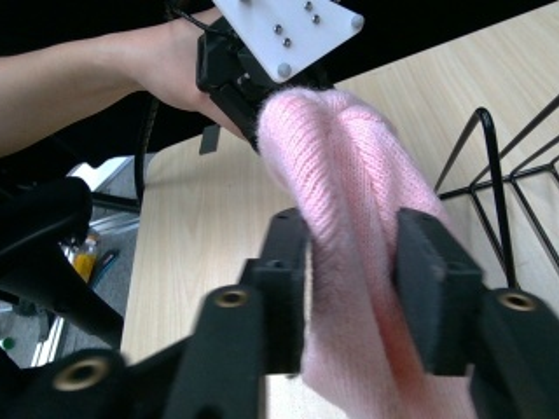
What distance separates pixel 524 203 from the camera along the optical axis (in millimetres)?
270

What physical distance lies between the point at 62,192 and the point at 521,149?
46.9 cm

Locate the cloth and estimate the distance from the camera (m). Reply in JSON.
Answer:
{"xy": [355, 201], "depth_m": 0.105}

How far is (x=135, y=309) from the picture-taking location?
0.359 metres

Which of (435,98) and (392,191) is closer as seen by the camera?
(392,191)

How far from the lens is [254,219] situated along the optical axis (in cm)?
36.6

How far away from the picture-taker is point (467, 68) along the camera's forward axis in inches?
14.72

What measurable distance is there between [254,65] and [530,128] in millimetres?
145

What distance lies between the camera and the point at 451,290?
70 millimetres

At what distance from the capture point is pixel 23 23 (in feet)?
3.203

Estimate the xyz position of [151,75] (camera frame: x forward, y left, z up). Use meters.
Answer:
(0.274, 0.089, 0.094)

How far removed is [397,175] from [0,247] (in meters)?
0.443

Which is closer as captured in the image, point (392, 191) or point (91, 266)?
point (392, 191)

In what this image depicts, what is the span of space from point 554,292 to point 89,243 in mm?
1531

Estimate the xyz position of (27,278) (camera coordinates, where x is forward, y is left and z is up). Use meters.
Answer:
(0.467, 0.292, -0.080)

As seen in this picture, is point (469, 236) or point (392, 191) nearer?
point (392, 191)

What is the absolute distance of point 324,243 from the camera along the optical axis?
0.093 m

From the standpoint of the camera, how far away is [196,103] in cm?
26.0
